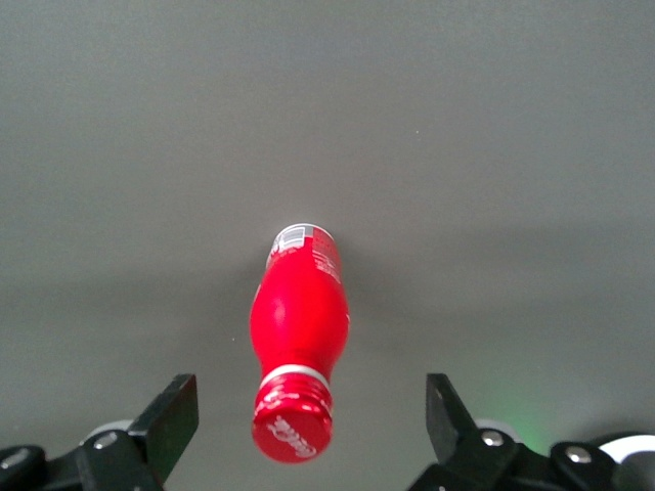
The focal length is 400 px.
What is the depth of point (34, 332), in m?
0.311
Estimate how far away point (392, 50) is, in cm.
26.6
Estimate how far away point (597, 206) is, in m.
0.313
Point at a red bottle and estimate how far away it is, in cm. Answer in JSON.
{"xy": [299, 316], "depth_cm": 17.9}
